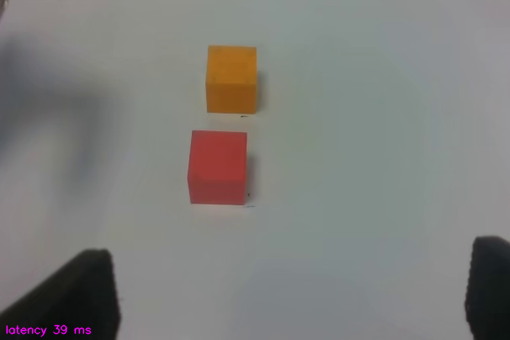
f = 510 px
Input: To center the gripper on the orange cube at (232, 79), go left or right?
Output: left
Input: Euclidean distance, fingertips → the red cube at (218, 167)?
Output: 245 millimeters
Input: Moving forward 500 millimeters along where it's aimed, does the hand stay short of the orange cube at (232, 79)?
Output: no
